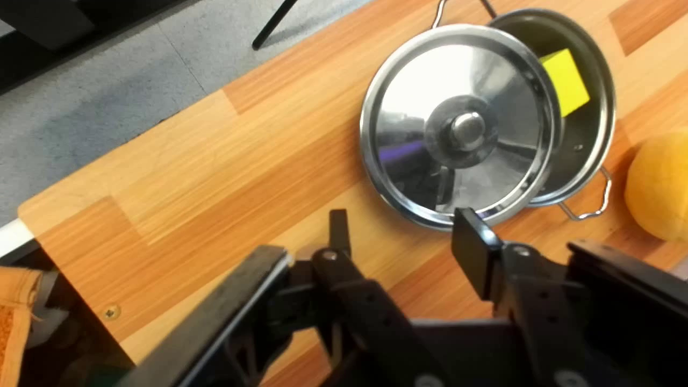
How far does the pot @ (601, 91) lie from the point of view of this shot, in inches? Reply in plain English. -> Looking through the camera, the pot @ (601, 91) is about 8.2 inches away.
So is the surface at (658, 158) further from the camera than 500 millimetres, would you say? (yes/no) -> no
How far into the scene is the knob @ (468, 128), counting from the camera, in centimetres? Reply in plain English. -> The knob @ (468, 128) lies at roughly 19.0 centimetres from the camera.
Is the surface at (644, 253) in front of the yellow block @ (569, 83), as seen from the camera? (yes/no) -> no
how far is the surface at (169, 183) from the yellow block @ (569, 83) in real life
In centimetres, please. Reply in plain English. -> The distance from the yellow block @ (569, 83) to the surface at (169, 183) is 20.8 centimetres.
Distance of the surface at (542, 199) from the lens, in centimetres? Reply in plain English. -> The surface at (542, 199) appears at a camera distance of 21.6 centimetres.
